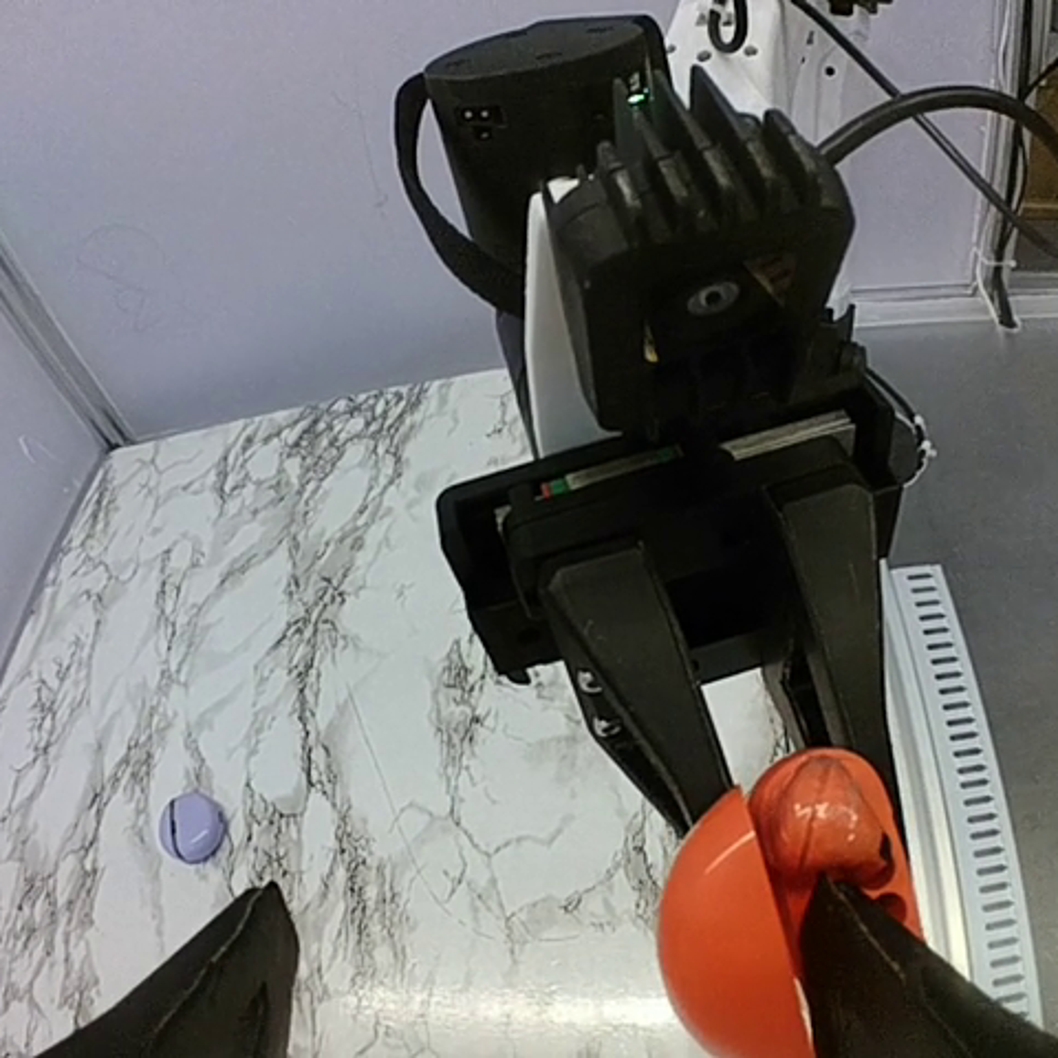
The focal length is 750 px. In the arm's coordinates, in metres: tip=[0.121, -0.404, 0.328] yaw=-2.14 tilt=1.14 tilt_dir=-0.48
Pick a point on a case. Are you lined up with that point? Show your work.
Case: at (739, 937)
Where the gripper would land if it went straight down: (673, 1026)
Offset right in the picture: about 0.027 m
Offset up in the picture: about -0.004 m
Picture right, in the arm's axes = (cos(yaw), sin(yaw)) = (cos(-2.14), sin(-2.14)) = (-0.539, -0.842)
Picture up, in the arm's axes = (-sin(yaw), cos(yaw)) = (0.842, -0.539)
Move = offset right * picture right + offset up * picture up = 0.027 * (-0.539, -0.842) + (-0.004) * (0.842, -0.539) = (-0.018, -0.021) m
Goal = tip + move = (0.121, -0.404) + (-0.018, -0.021) = (0.103, -0.425) m
Distance to move = sqrt((-0.018)^2 + (-0.021)^2) = 0.028 m
Lined up (within 0.02 m)? 0.028 >= 0.02, so no
